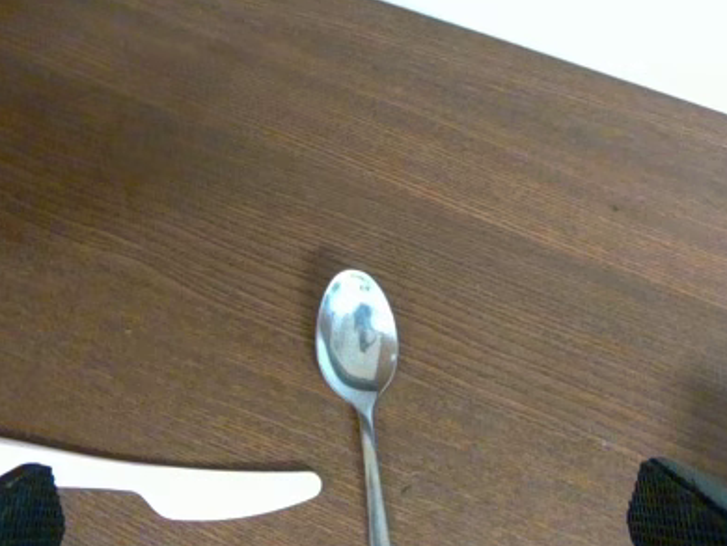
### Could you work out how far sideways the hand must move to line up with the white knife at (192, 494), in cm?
7.2 cm to the left or so.

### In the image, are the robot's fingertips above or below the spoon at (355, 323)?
The robot's fingertips appear below the spoon at (355, 323) in the image.

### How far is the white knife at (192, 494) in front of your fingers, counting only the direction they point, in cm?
Around 13.4 cm to go.

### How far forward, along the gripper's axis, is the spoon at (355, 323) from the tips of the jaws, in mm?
186 mm ahead.

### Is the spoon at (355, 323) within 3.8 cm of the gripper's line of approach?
no

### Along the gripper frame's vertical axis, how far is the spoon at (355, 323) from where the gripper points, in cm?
The gripper should go 7.6 cm down.

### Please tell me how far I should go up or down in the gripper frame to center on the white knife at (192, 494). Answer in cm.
Move 13.7 cm down.

